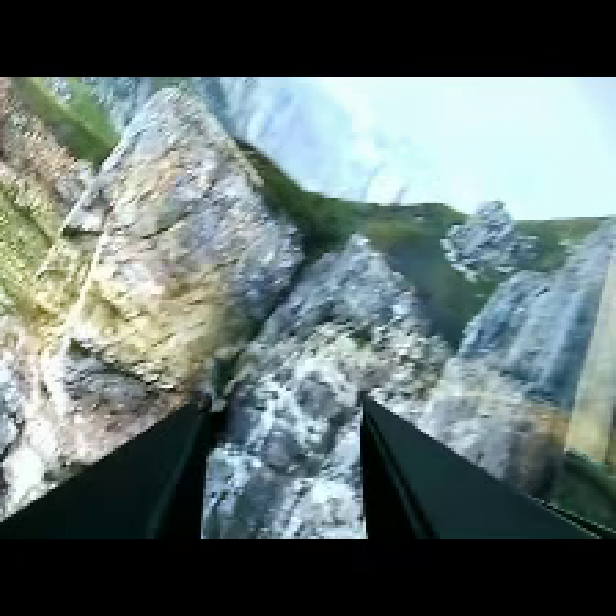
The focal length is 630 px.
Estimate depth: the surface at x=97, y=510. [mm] That's 103 mm.
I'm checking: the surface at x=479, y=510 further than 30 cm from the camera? no
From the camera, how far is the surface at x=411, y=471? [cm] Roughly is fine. The surface at x=411, y=471 sits about 12 cm away.
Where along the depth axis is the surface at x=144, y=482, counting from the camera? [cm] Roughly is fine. Close to 11 cm.
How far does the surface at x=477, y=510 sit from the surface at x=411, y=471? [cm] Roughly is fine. It comes to 2 cm.
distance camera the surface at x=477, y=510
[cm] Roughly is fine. Estimated at 11 cm.
